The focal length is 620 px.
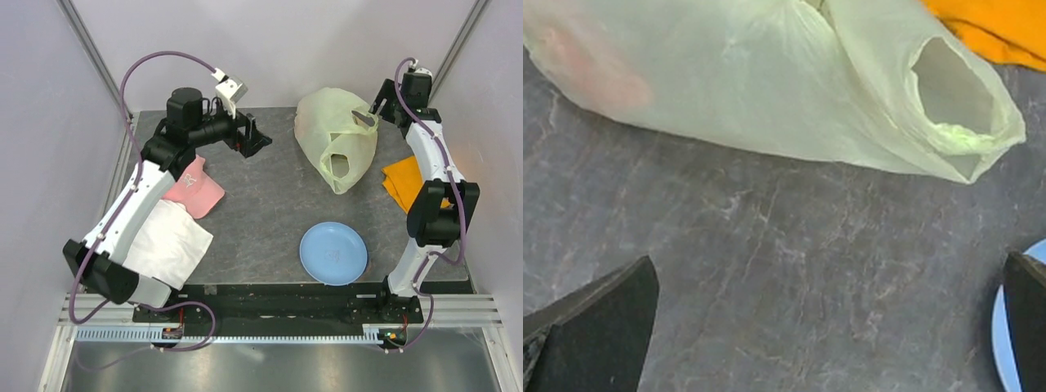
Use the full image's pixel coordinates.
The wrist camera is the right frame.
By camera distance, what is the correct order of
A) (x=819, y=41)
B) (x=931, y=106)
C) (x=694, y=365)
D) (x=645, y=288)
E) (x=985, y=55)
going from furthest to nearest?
(x=985, y=55), (x=694, y=365), (x=931, y=106), (x=819, y=41), (x=645, y=288)

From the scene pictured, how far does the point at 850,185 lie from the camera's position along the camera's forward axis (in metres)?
0.56

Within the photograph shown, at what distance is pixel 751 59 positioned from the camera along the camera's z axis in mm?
418

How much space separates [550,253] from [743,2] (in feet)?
0.83

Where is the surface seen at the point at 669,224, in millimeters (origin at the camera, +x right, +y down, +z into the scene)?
(-95, 24, 527)

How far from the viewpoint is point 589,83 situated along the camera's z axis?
1.696 ft

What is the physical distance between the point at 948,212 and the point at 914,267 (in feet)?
0.21

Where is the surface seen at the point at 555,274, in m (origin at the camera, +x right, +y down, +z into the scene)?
(-0.179, 0.062, 0.502)

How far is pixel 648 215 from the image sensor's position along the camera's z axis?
53.0cm

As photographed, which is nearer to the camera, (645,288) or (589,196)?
(645,288)

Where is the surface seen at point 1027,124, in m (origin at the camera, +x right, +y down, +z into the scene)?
(0.243, -0.072, 0.601)

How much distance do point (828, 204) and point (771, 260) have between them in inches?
2.84

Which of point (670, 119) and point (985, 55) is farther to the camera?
point (985, 55)

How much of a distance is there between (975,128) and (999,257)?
0.573 feet

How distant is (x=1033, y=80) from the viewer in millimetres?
626

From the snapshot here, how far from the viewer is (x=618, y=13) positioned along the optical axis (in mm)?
460

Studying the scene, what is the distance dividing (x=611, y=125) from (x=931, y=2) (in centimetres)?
34.6

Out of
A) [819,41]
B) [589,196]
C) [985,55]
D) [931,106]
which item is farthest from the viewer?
[985,55]

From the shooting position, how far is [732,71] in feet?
1.42

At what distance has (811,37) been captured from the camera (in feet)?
1.30

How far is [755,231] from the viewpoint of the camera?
0.53 meters

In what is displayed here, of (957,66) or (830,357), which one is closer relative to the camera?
(957,66)

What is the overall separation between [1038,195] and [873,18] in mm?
265
